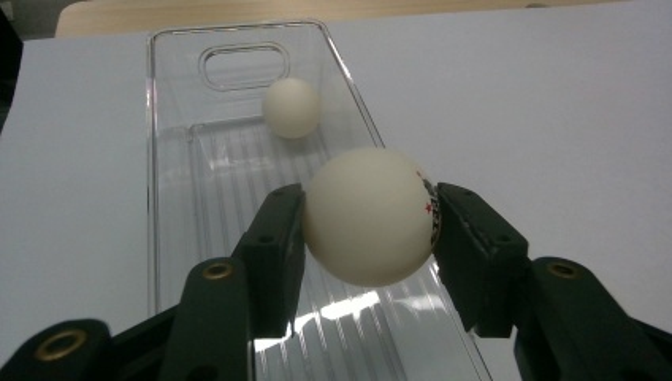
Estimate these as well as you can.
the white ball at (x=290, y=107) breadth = 3.6 cm
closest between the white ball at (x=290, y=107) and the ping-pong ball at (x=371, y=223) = the ping-pong ball
